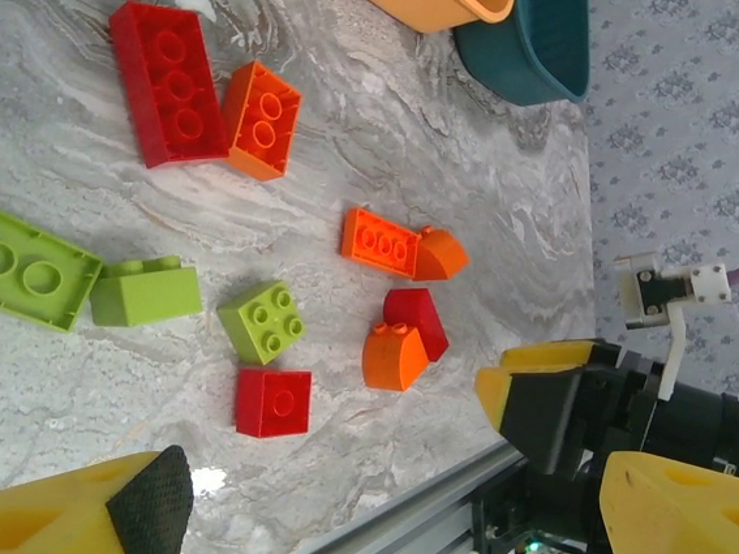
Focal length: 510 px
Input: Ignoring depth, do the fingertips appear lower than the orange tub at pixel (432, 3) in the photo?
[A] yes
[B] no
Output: A
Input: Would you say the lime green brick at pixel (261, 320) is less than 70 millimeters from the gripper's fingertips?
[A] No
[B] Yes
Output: A
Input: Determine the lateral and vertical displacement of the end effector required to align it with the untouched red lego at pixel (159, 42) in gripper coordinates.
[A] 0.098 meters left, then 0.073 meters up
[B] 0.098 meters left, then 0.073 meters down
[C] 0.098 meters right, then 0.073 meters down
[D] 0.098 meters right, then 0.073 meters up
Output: A
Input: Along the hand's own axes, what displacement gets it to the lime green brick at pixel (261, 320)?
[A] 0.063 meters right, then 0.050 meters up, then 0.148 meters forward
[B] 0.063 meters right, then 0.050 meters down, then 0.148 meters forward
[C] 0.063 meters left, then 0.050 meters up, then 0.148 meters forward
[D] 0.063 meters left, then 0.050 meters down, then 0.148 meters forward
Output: D
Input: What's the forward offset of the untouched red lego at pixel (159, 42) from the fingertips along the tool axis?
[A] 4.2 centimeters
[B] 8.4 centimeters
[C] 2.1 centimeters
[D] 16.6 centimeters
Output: D
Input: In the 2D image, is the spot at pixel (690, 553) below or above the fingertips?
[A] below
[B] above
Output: A
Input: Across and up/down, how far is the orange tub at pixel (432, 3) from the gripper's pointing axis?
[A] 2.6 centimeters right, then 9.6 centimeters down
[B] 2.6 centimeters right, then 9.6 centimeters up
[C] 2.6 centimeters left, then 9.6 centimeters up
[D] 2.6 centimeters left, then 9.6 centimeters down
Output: B
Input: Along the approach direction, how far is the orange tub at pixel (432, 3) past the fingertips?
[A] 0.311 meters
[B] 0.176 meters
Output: A
